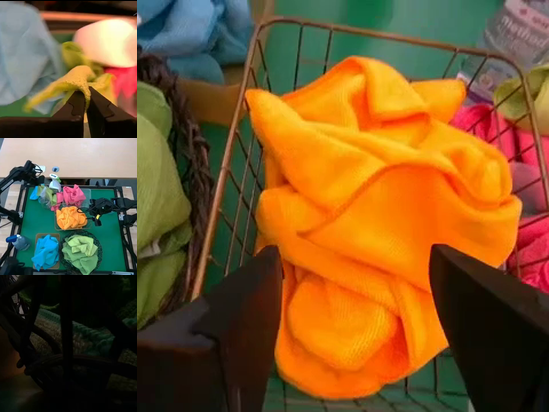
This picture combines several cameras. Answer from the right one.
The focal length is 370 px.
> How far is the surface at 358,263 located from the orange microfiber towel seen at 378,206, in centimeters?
4.3 cm.
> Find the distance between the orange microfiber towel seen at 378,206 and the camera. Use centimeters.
22.4 cm.
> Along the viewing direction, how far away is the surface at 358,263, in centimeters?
24.2 cm.
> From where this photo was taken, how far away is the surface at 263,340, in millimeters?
83 mm.
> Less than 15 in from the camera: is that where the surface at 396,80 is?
Yes.
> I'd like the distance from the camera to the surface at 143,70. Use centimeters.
27.2 cm.
